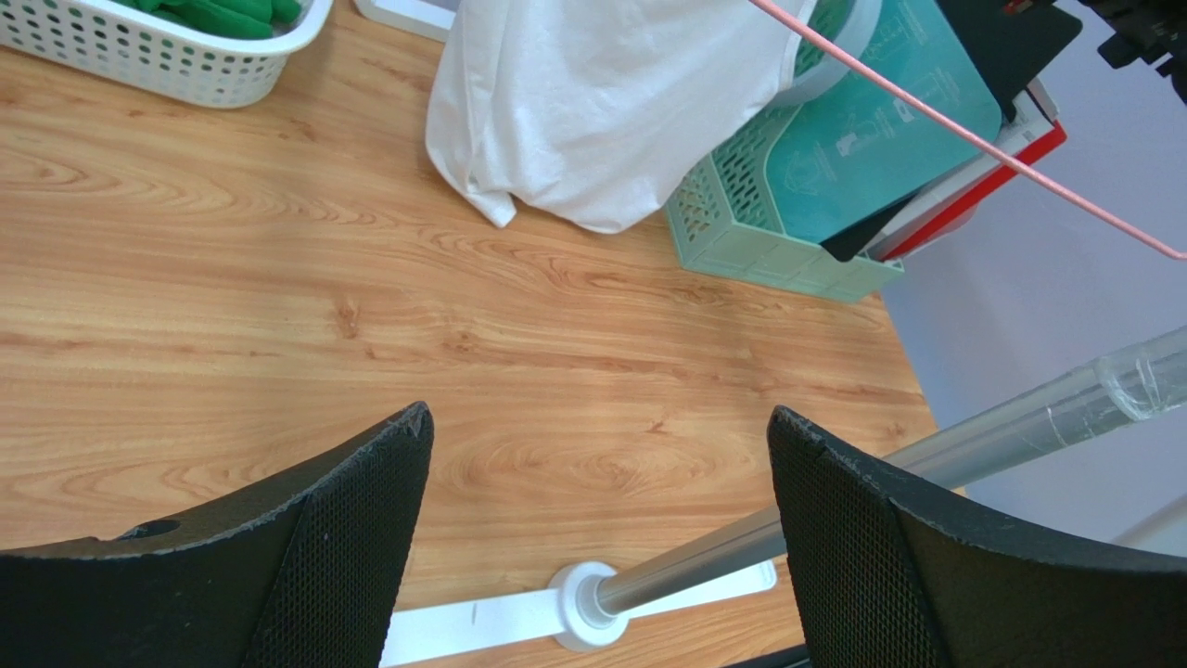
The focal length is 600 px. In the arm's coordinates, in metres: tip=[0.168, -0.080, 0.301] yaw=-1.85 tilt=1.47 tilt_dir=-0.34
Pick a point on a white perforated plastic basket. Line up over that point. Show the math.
White perforated plastic basket: at (211, 70)
Where the gripper would land: (347, 600)
Offset right in the picture ~ -0.181 m
Offset up in the picture ~ 0.318 m
Picture right, in the arm's axes = (cos(yaw), sin(yaw)) = (cos(-1.85), sin(-1.85)) = (-0.276, -0.961)
Picture up, in the arm's axes = (-sin(yaw), cos(yaw)) = (0.961, -0.276)
Move = offset right * picture right + offset up * picture up = -0.181 * (-0.276, -0.961) + 0.318 * (0.961, -0.276) = (0.356, 0.086) m
Goal = tip + move = (0.168, -0.080) + (0.356, 0.086) = (0.524, 0.006) m
Length of the move = sqrt(0.356**2 + 0.086**2) = 0.366 m
Lined up to begin with (within 0.02 m)? 0.366 >= 0.02, so no
